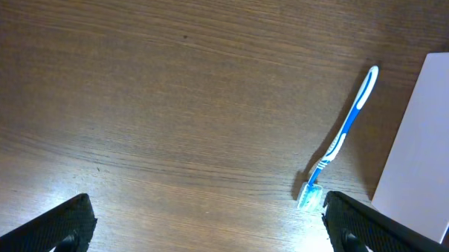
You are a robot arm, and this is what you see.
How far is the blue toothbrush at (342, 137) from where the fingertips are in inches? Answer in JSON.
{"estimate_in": 9.6}
